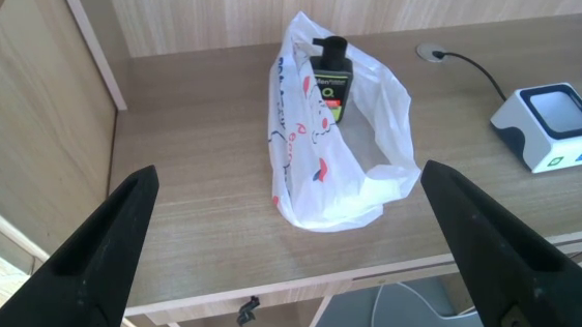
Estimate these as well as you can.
Compute the depth of the bottle in camera coordinates. Measure in cm. No need to be exact.
46 cm
Determine the physical width of the shopping bag. Measure in cm. No need to be exact.
20 cm
Where along the depth axis is the white barcode scanner, counting from the camera? Measure in cm. No need to be exact.
45 cm
